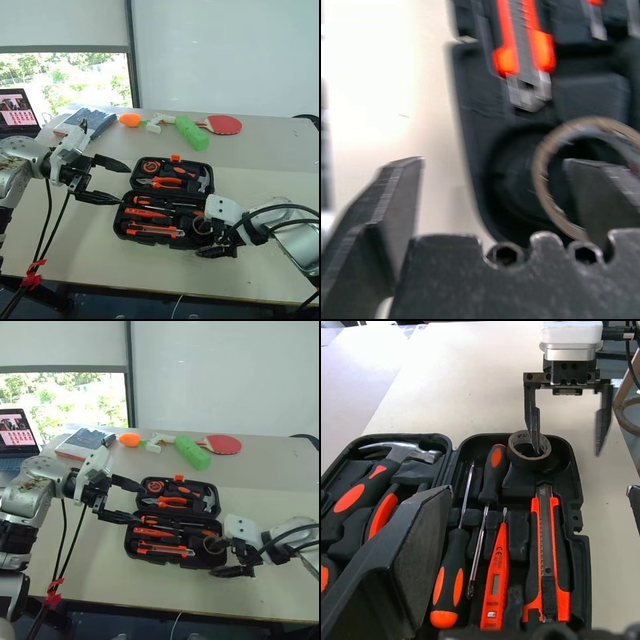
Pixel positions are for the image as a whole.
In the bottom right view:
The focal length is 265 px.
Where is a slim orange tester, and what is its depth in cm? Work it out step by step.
Location: (497, 576)
Edges: (488, 568), (508, 571)
Apparent size = sqrt((508 - 488)^2 + (571 - 568)^2) = 20 px
Physical size ≈ 1.7 cm
Depth = focal length * physical size / apparent size = 265 * 1.7 / 20 = 22.5 cm
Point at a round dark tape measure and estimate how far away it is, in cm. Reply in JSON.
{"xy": [530, 451], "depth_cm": 30.6}
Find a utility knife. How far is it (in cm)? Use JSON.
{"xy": [547, 553], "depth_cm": 22.6}
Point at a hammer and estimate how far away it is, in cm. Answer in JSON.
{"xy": [397, 452], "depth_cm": 31.9}
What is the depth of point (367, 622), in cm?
5.6
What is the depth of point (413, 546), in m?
0.068
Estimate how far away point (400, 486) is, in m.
0.287
